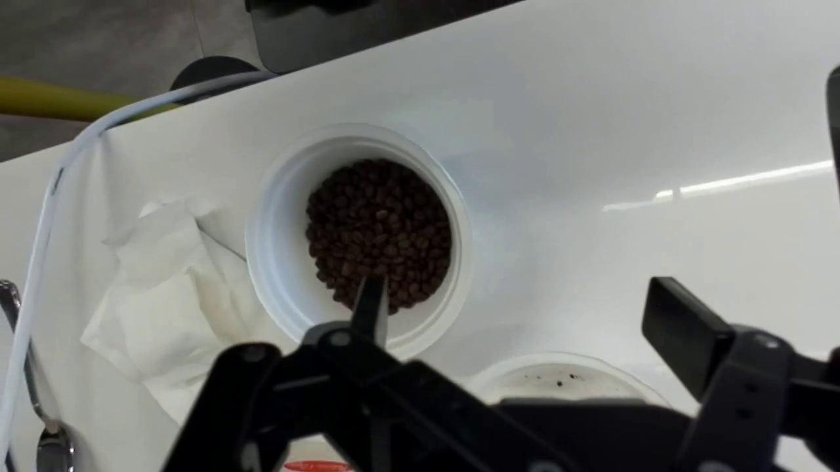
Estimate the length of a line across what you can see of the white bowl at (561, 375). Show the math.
Real size ≈ 9.5 cm
Edges: (473, 377), (637, 379)
Size in pixels = sqrt((637 - 473)^2 + (379 - 377)^2) = 164 px
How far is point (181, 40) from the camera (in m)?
1.400
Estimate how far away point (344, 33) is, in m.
0.382
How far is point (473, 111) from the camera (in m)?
0.326
